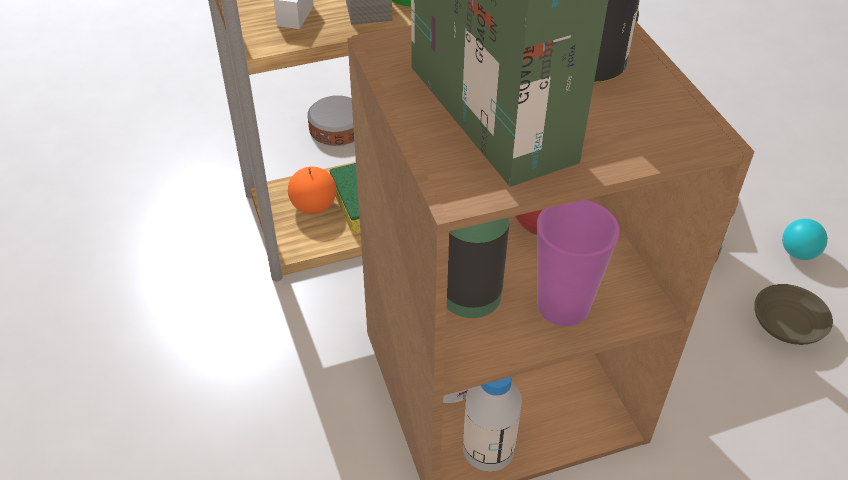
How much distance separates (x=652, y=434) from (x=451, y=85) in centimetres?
48.2

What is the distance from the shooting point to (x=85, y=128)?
1.325 meters

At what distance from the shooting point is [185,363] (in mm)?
1025

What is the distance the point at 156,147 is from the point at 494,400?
707mm

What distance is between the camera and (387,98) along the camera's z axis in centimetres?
70.1

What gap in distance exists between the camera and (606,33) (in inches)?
26.70

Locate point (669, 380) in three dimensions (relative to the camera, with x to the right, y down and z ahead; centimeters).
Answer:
(24.3, 13.9, 86.8)

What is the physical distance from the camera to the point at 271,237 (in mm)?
1058

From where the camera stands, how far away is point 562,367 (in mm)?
1013

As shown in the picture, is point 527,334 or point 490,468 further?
point 490,468

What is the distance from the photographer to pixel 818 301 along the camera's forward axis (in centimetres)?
106.7

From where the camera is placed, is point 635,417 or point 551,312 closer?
point 551,312

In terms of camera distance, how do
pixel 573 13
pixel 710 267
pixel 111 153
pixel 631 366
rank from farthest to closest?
pixel 111 153 > pixel 631 366 > pixel 710 267 > pixel 573 13

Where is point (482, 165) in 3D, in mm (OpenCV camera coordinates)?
(43, -55, 646)

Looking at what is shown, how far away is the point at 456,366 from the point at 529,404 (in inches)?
9.45

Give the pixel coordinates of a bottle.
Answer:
[491,424]

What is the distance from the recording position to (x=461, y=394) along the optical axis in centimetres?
96.4

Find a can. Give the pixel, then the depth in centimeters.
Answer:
(332, 120), 128.5 centimeters

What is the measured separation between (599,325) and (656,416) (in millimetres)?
177
